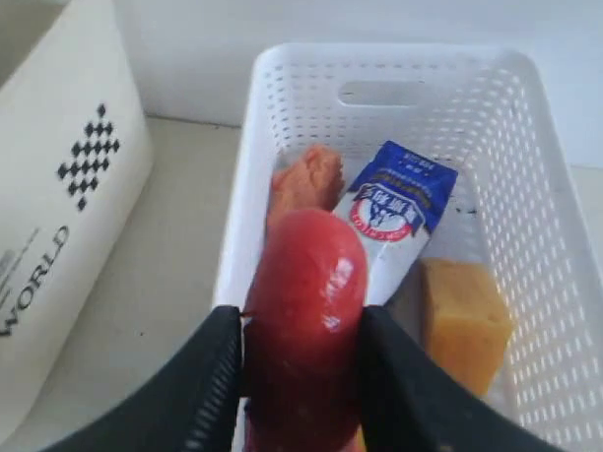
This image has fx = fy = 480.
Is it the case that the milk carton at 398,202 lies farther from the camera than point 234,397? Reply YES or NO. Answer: YES
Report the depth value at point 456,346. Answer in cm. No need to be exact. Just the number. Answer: 23
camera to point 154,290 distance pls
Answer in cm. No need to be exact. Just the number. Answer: 28
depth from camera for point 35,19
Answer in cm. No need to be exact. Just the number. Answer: 29
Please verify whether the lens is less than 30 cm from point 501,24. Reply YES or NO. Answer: YES
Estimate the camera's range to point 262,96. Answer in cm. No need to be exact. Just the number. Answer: 26
